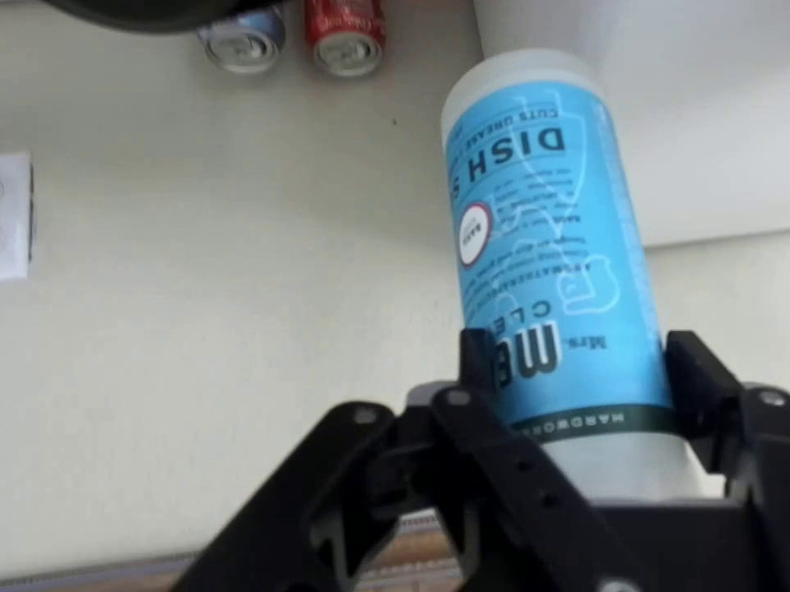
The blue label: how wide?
It measures about 5.2 centimetres.
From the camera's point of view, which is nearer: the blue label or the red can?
The blue label is nearer.
